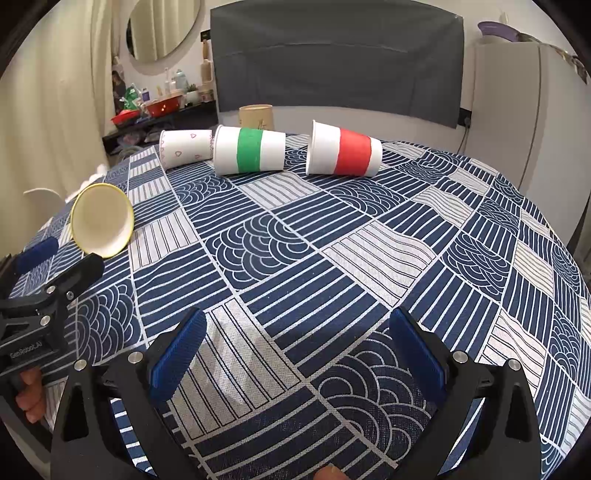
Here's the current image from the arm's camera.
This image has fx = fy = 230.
Out of the spot at x=431, y=246 and the spot at x=477, y=192, which one is the farther away? Tell me briefly. The spot at x=477, y=192 is the farther one.
Which has the larger distance to the camera, the spot at x=435, y=353 or the spot at x=267, y=254? Tell me briefly. The spot at x=267, y=254 is more distant.
Which is further off, the spot at x=122, y=157 or the spot at x=355, y=142? Tell me briefly. The spot at x=122, y=157 is further.
The spot at x=250, y=381 is how far from the camera in metres? Tell me briefly. It's roughly 0.106 m from the lens.
